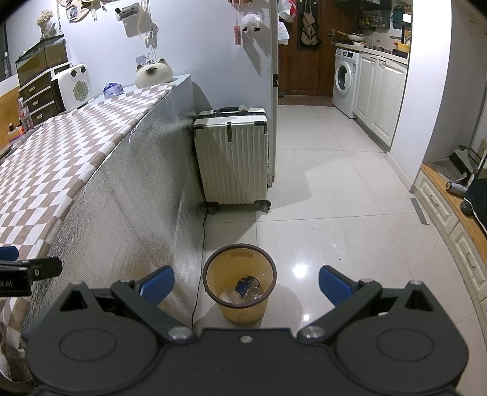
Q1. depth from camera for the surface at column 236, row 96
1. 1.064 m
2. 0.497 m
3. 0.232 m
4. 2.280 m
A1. 1

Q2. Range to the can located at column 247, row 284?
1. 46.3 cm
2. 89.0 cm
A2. 2

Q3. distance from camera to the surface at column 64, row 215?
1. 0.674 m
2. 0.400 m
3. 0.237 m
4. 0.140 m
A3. 3

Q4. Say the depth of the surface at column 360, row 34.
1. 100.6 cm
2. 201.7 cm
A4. 2

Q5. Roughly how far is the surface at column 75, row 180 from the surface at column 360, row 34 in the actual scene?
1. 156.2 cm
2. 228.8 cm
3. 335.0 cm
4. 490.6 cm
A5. 3

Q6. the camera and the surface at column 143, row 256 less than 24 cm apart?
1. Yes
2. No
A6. 2

